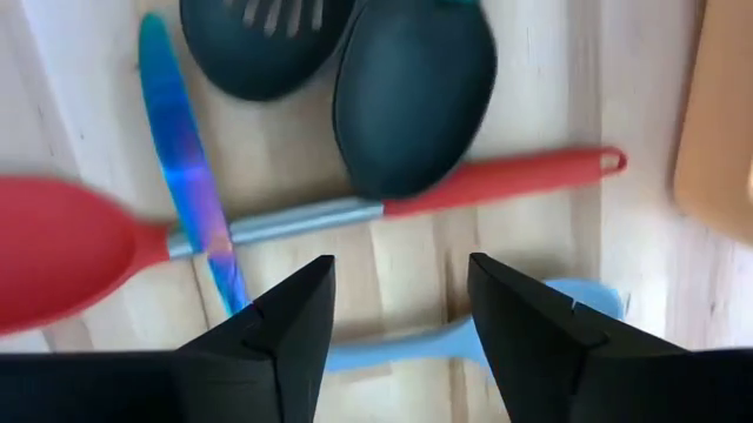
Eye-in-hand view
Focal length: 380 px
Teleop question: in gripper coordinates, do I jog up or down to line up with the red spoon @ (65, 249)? Down.
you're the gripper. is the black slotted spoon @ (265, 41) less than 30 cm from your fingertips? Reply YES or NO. YES.
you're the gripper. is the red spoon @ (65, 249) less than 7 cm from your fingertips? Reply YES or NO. NO.
